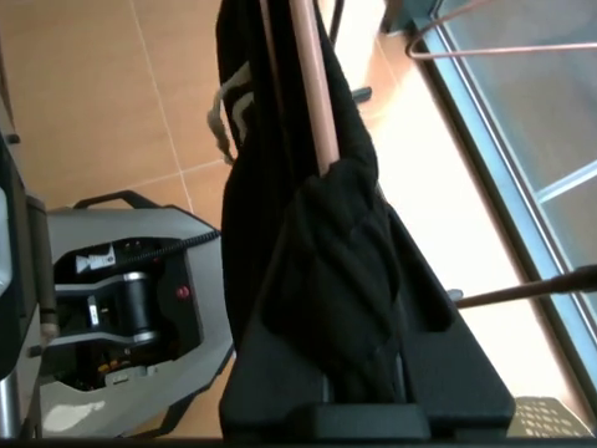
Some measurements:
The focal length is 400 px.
Measure the straight-line distance from point x=74, y=111 to point x=29, y=210. [m] Tell me briefly.

Roughly 0.98m.

What is the depth value of point x=572, y=254? [m] Tell me briefly.

About 1.23m from the camera.

Okay, how far behind point x=8, y=263 does point x=74, y=111 sit? [m] Tell me briefly.

Around 0.91m deeper.

Between point x=8, y=263 and point x=192, y=87, how far is it? [m] Tell me briefly.

~1.07m

